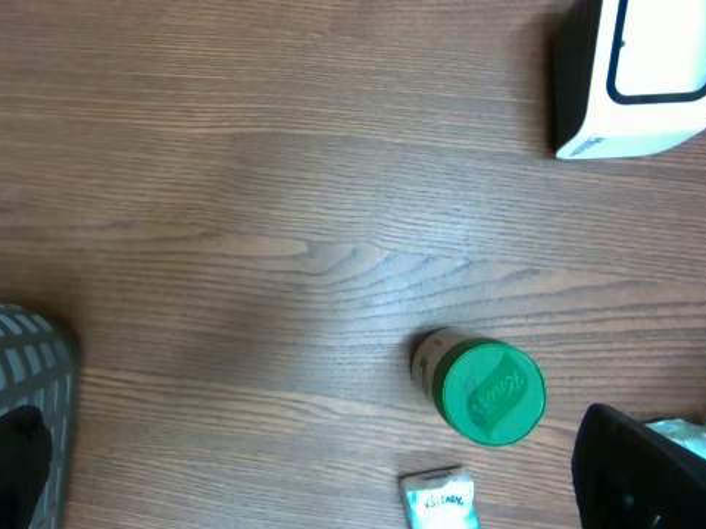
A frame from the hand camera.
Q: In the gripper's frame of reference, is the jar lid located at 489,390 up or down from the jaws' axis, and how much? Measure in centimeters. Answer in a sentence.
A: In the gripper's frame, the vertical correction needed to align with the jar lid located at 489,390 is 12.8 centimetres down.
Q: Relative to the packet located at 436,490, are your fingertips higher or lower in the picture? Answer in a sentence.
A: In the picture, the fingertips appear higher than the packet located at 436,490.
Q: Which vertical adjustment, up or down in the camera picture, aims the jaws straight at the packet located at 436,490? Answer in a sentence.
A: Shift down.
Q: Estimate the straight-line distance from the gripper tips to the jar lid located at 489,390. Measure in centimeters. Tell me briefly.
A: 24.4 centimetres, roughly.
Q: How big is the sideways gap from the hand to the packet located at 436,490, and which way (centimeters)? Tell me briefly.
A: Roughly 11.5 centimetres right for the packet located at 436,490.
